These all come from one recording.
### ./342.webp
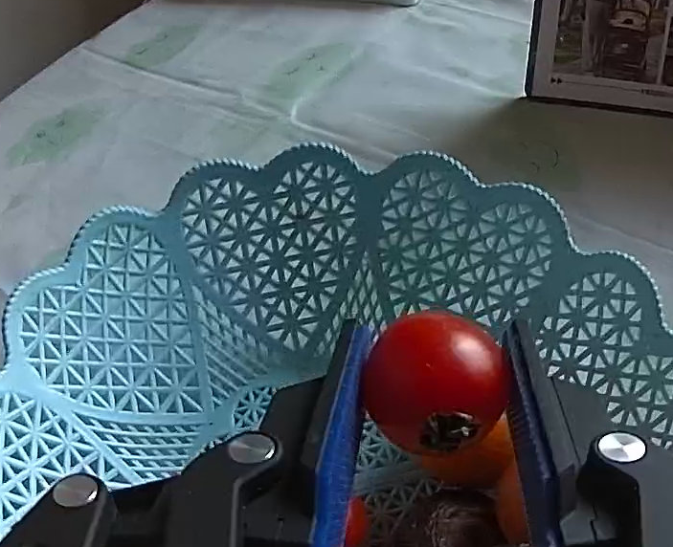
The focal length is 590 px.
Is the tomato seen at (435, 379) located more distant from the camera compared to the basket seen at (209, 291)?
no

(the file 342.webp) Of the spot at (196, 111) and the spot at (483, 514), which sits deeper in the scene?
the spot at (196, 111)

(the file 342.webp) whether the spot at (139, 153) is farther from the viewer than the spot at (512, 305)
yes

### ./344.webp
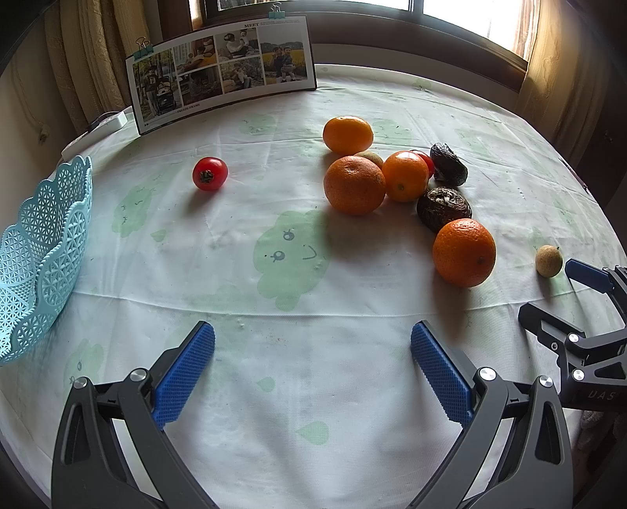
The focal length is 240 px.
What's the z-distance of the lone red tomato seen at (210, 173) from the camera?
160 millimeters

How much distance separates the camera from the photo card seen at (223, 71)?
261 millimeters

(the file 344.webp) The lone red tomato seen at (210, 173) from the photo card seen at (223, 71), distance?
242 millimeters

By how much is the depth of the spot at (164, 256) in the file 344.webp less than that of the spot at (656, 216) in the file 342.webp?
118 millimeters

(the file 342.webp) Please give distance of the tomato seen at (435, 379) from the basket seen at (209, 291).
131 millimeters

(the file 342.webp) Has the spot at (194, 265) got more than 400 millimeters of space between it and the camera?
no

